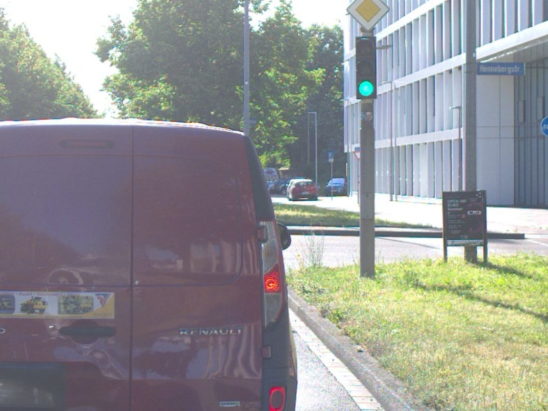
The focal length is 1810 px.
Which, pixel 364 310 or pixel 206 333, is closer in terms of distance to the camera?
pixel 206 333

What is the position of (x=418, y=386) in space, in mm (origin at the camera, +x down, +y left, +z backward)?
(1214, -975, -12280)

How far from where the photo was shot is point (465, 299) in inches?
768

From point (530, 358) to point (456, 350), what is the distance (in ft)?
1.86

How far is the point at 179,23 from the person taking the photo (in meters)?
66.6

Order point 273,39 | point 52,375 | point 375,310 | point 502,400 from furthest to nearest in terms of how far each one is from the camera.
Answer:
point 273,39 → point 375,310 → point 502,400 → point 52,375

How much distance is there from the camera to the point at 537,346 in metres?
15.1

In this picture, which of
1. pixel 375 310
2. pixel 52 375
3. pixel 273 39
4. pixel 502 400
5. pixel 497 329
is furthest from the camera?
pixel 273 39

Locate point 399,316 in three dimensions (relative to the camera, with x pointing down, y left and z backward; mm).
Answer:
(1048, -1192, -17282)

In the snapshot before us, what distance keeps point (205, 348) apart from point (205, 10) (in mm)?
59738

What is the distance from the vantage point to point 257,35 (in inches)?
2593

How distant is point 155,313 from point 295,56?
59.3 m

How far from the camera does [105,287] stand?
753 cm

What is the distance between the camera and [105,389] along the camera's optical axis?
757 cm

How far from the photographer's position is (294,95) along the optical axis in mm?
68107

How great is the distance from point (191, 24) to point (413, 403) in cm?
5878

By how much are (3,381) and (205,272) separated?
0.96 meters

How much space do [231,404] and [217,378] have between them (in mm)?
130

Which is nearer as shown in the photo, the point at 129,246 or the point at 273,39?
the point at 129,246

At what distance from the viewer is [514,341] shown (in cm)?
1499

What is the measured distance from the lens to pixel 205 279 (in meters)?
7.62

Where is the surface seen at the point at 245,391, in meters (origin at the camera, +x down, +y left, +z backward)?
(0.78, 0.12, -7.62)
